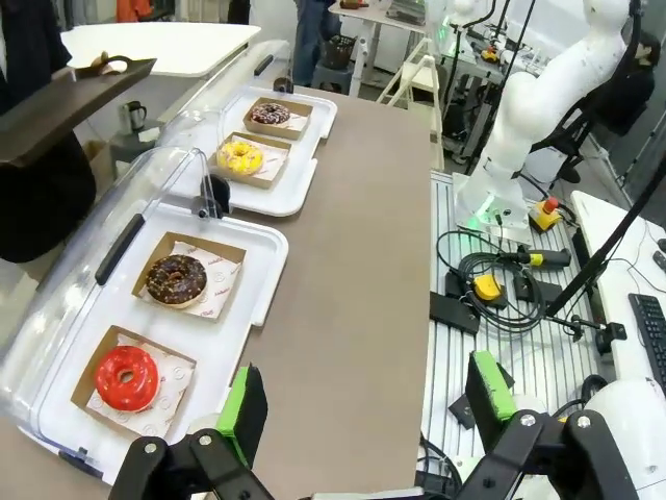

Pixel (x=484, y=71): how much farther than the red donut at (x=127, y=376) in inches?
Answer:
About 60.9 in.
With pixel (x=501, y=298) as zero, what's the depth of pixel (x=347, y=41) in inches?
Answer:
56.9 in, approximately.
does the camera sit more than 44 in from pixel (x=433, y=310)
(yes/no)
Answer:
No
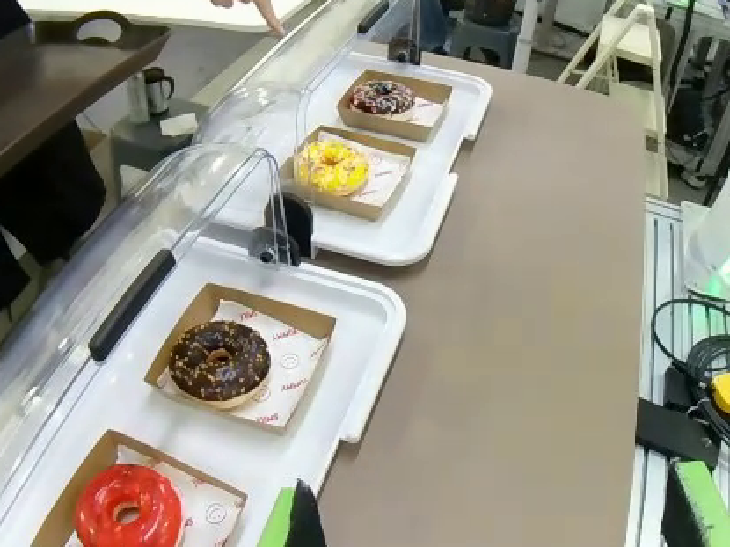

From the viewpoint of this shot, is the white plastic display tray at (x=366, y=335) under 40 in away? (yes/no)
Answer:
Yes
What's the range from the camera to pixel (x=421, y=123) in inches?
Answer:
The depth is 33.6 in.
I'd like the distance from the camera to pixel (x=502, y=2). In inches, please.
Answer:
Looks like 93.4 in.
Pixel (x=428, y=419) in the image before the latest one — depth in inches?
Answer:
24.7 in, roughly.
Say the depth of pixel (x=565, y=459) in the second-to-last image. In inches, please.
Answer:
Roughly 3.1 in from the viewpoint.
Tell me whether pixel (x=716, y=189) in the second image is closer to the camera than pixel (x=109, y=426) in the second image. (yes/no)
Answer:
No
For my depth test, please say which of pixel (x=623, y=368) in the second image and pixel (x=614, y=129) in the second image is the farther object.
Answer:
Pixel (x=614, y=129) in the second image is further.
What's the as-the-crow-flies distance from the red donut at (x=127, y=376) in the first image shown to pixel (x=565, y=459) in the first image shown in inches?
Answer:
approx 19.4 in
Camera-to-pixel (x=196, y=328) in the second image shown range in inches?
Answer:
It's roughly 23.6 in from the lens.
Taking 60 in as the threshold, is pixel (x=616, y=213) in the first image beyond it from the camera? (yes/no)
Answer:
No
